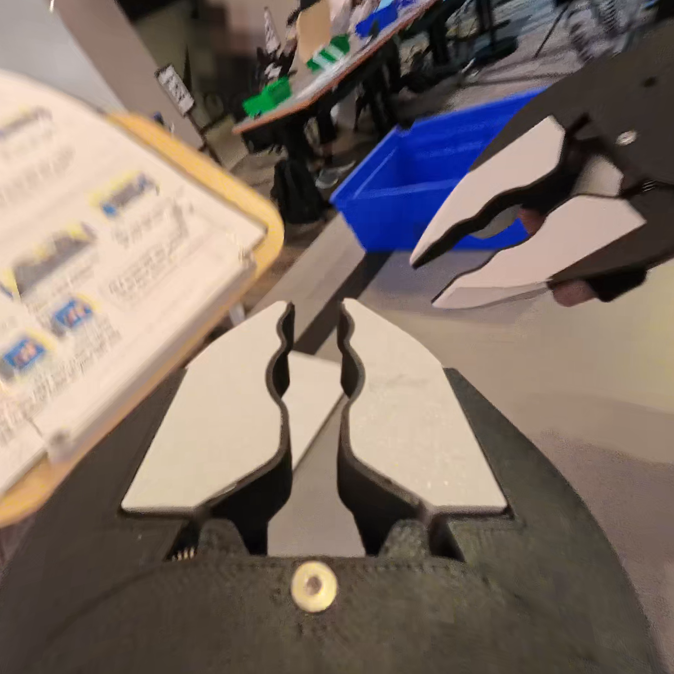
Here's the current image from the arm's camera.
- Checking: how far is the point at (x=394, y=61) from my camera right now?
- 300.1 centimeters
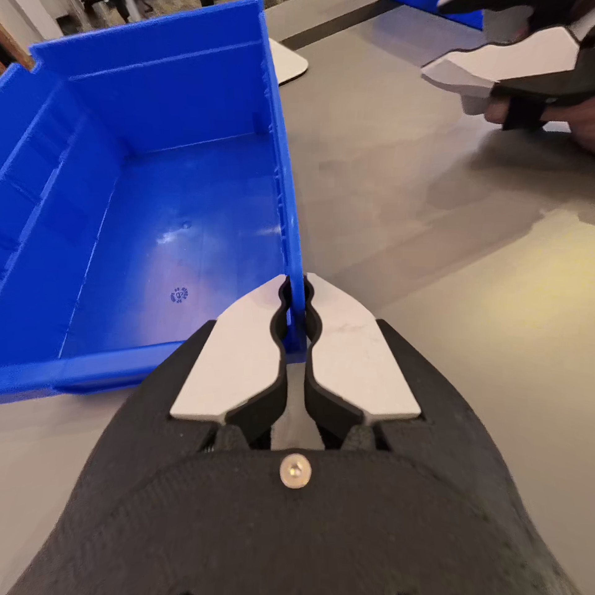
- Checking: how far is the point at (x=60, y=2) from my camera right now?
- 260.6 centimeters
